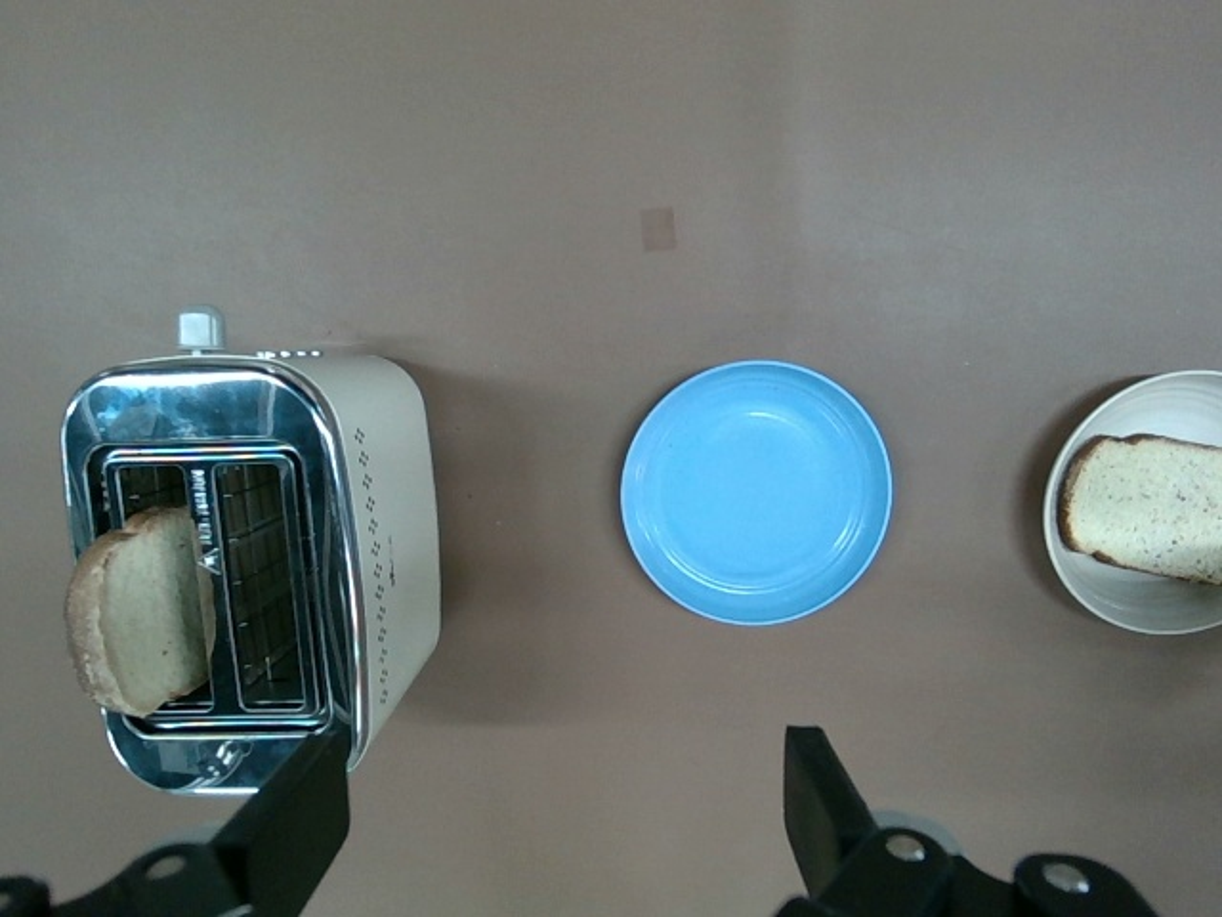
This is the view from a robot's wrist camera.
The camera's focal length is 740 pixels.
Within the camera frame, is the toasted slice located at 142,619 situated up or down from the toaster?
down
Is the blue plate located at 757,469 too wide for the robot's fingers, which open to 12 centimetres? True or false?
True.
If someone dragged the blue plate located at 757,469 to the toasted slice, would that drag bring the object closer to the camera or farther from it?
closer
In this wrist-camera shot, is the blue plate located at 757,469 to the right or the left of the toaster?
right
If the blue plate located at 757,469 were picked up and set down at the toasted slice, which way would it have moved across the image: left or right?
left
